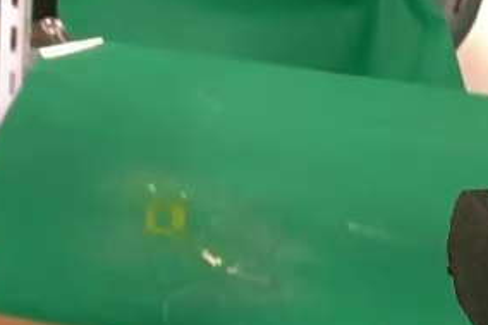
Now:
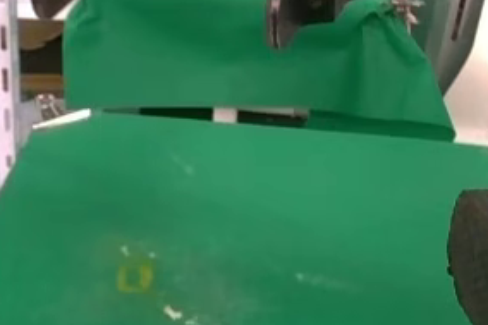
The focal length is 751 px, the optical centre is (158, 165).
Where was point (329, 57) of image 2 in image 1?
[342, 13]
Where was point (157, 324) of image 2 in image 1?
[195, 270]
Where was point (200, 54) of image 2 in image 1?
[206, 1]
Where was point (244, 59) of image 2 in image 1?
[253, 9]
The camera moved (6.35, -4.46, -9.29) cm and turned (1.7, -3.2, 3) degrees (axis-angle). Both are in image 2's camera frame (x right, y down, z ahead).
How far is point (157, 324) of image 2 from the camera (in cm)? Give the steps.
In image 1: (195, 270)
Lens distortion: small
With the camera's turn undone = (195, 270) rotated by (-1.7, 3.2, -3) degrees = (244, 290)
Parallax in x = 244 − 157 = 87 px
Pixels from centre = 244 − 158 = 86 px
Depth = (focal length × move right − pixels from centre × move ahead) / parallax = (751 × 6.35 − 86 × (-9.29)) / 87 = (4768.85 − (-798.94)) / 87 = 5567.79 / 87 = 64.0 cm
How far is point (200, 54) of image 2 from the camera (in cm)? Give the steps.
In image 1: (206, 1)
Lens distortion: small
With the camera's turn undone = (206, 1) rotated by (-1.7, 3.2, -3) degrees = (240, 20)
Parallax in x = 240 − 200 = 40 px
Pixels from centre = 240 − 158 = 82 px
Depth = (focal length × move right − pixels from centre × move ahead) / parallax = (751 × 6.35 − 82 × (-9.29)) / 40 = (4768.85 − (-761.78)) / 40 = 5530.63 / 40 = 138.3 cm
